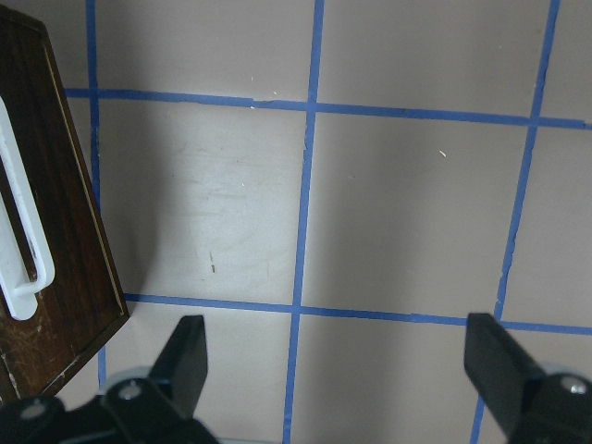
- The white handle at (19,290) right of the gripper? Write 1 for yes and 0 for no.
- 0
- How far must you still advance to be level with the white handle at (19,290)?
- About 6.6 inches.
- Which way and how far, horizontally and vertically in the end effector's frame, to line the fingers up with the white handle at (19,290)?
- 9.4 inches left, 2.1 inches down.
